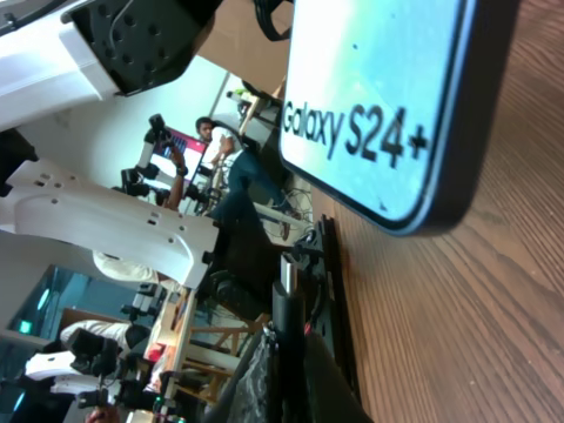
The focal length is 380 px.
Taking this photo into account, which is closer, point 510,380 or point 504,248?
point 510,380

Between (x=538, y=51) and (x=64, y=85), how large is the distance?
380 millimetres

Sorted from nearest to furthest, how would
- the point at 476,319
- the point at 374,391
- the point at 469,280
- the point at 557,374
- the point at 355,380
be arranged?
1. the point at 557,374
2. the point at 476,319
3. the point at 469,280
4. the point at 374,391
5. the point at 355,380

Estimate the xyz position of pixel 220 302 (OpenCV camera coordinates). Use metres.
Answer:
(-0.064, 0.096, 0.404)

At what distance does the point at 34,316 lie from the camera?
3.723 m

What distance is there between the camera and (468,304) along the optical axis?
0.924 ft

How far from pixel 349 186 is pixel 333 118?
0.017m

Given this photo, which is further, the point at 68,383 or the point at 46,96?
the point at 68,383

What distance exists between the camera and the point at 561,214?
0.240 metres

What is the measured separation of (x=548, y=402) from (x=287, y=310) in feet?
0.679

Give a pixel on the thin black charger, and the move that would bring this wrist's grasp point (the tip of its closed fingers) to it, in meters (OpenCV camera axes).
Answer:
(286,310), offset (-0.003, -0.012, -0.008)

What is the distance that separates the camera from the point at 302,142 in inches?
3.67

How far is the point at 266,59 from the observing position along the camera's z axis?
85.5cm

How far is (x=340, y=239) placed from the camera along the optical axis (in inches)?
20.85

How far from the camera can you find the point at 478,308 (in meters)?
0.272

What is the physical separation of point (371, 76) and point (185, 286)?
37.2 centimetres

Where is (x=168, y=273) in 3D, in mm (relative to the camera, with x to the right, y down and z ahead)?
(-117, 64, 402)

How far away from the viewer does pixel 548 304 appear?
0.225 m
